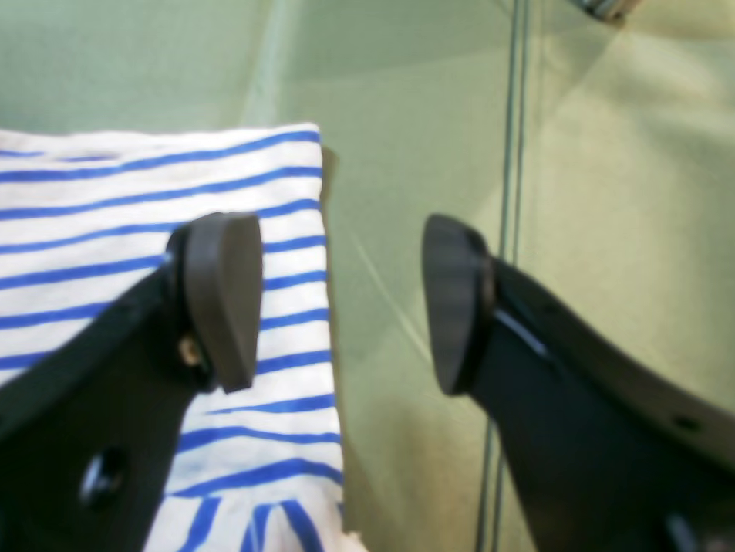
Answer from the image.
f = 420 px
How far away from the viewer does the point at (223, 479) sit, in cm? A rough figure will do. The depth is 16 cm.
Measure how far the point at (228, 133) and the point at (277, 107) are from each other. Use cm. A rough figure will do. ~3 cm
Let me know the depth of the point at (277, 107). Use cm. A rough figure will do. Close to 21 cm.
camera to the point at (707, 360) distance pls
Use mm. Around 201 mm.
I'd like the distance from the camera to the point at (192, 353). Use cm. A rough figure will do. I'd estimate 9 cm.
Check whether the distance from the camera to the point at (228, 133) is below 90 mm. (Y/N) N.
